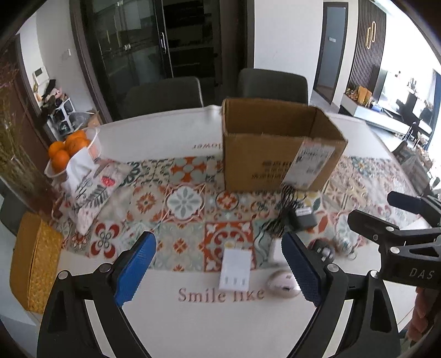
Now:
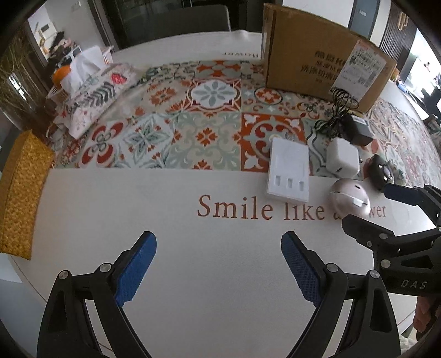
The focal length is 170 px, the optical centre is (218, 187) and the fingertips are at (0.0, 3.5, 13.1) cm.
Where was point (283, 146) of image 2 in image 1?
[231, 255]
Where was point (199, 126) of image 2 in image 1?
[174, 237]
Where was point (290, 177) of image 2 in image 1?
[235, 277]
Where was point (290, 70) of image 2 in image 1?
[243, 178]
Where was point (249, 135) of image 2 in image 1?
[209, 244]
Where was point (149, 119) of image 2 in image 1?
[138, 227]
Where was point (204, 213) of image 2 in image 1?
[182, 299]
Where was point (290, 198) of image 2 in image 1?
[235, 290]
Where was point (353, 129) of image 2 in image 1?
[296, 222]
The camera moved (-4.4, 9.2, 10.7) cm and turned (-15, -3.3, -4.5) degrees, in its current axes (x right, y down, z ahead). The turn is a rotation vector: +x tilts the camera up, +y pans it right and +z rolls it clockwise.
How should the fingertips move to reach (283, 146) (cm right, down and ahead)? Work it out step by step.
Same point in image 1: (231, 255)
Lens distortion: too large to triangulate
Estimated depth: about 18.6 cm
Right of the camera: about 7.7 cm
Down from the camera: about -4.8 cm
Offset = (right, down, depth) - fingertips = (7.7, -4.8, 18.6) - (0.0, 3.5, 13.1) = (7.7, -8.3, 5.5) cm
Would closing now pinch that exact spot? no
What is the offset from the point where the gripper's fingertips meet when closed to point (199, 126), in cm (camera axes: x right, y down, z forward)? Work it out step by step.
Same point in image 1: (174, 237)
Lens distortion: too large to triangulate
Estimated depth: about 22.7 cm
Right of the camera: about -2.7 cm
Down from the camera: about -8.5 cm
Offset = (right, down, depth) - fingertips = (-2.7, -8.5, 22.7) - (0.0, 3.5, 13.1) = (-2.7, -12.0, 9.6) cm
Would closing now pinch that exact spot? no
